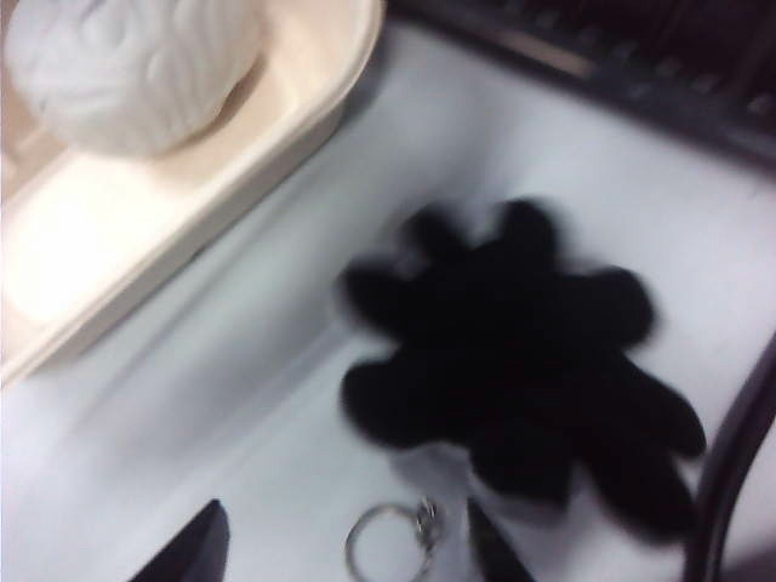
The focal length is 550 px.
For the fingers to point straight at the white brain-shaped ball, how much horizontal and vertical travel is needed? In mm, please. Pointing the fingers straight at the white brain-shaped ball calls for a shift of 67 mm left and 53 mm up.
Tell me how far into the scene the white brain-shaped ball sits, measured from the camera. In mm, please. From the viewpoint of this photo, the white brain-shaped ball is 148 mm away.
